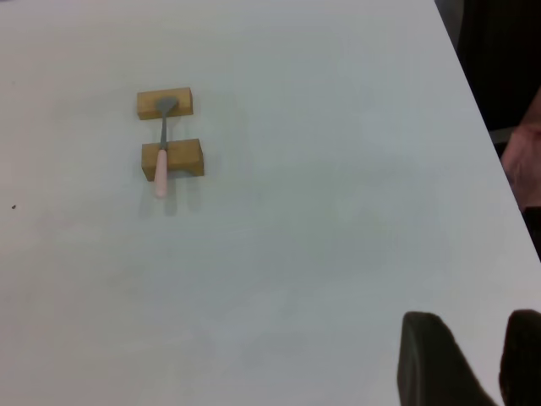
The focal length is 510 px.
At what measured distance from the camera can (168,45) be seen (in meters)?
0.645

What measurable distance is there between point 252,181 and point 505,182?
26.1cm

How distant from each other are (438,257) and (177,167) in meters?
0.276

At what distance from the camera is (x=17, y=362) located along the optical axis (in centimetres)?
46.2

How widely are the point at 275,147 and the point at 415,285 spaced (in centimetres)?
20.6

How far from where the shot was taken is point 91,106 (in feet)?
1.971

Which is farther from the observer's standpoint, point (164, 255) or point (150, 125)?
point (150, 125)

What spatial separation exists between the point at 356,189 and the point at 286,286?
0.424ft

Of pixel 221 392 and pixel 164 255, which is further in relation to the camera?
pixel 164 255

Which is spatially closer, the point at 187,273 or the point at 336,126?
the point at 187,273

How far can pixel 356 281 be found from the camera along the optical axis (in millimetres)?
488

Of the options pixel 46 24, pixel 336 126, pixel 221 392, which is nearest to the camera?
pixel 221 392

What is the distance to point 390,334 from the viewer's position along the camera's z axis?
1.516 ft

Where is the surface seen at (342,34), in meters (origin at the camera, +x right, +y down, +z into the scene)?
(0.096, -0.216, 0.645)

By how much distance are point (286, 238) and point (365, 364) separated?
0.455ft

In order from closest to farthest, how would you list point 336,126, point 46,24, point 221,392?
point 221,392 → point 336,126 → point 46,24

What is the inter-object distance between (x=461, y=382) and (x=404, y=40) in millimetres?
610

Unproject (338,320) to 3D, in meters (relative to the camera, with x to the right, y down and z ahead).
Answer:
(0.066, 0.103, 0.470)

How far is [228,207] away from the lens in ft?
1.741

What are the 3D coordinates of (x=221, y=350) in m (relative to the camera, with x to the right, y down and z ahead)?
(-0.039, 0.128, 0.460)

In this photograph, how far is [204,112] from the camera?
59.3 centimetres

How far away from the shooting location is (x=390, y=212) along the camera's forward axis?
0.522 m

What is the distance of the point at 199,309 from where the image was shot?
0.479 m
